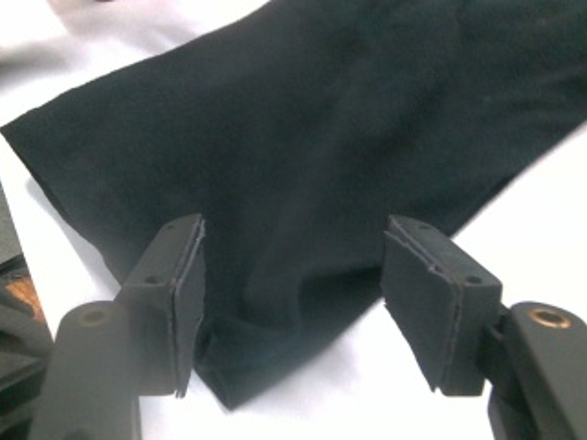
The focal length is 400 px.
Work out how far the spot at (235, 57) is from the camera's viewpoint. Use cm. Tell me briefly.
It's roughly 23 cm from the lens.
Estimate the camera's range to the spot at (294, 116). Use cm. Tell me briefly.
I'd estimate 22 cm.
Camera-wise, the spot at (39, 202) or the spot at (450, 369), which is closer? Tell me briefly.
The spot at (450, 369), it seems.
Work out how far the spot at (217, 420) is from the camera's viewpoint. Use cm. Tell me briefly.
It's about 14 cm away.
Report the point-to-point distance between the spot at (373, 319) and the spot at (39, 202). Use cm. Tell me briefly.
About 17 cm, straight-line.
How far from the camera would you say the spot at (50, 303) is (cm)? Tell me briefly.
Roughly 16 cm from the viewpoint.
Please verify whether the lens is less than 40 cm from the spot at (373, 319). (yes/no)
yes
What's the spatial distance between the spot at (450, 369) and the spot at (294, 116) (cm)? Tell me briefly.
Close to 17 cm.
